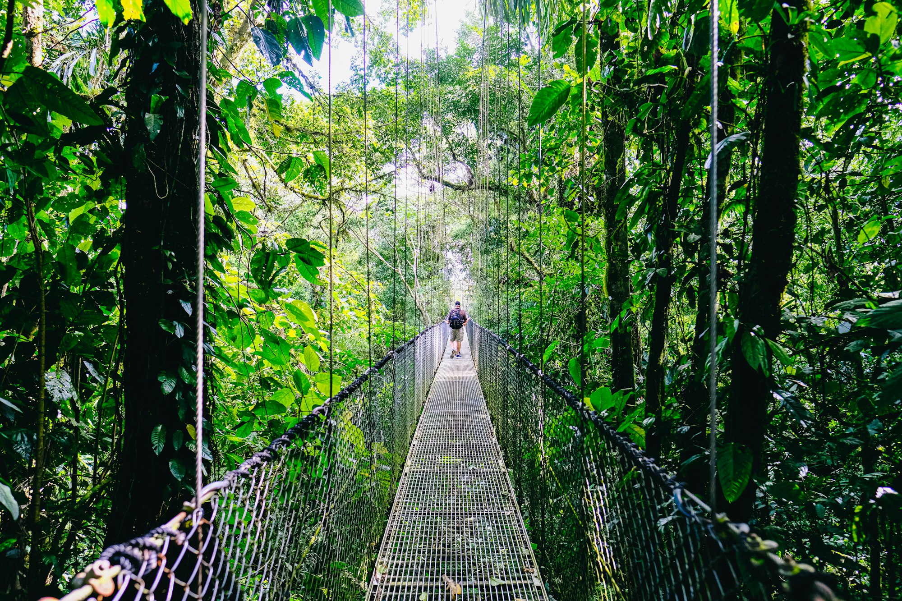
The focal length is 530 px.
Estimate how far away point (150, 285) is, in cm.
292.5
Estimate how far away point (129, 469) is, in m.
2.812
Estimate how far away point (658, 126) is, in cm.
373.0
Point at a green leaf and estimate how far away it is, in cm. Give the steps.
Pixel: (733, 470)
Opposite edges: (731, 502), (734, 442)
Span in the image = sqrt((734 - 731)^2 + (502 - 442)^2) = 60 px
Real span: about 25.8 cm
Depth = focal length * real span / span in the image = 530 * 25.8 / 60 = 227.9 cm
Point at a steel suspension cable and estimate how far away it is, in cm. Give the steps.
Pixel: (366, 211)
Opposite edges: (363, 6), (369, 365)
Span in the image = sqrt((369 - 363)^2 + (365 - 6)^2) = 359 px
Real span: about 333.2 cm
Depth = focal length * real span / span in the image = 530 * 333.2 / 359 = 491.9 cm
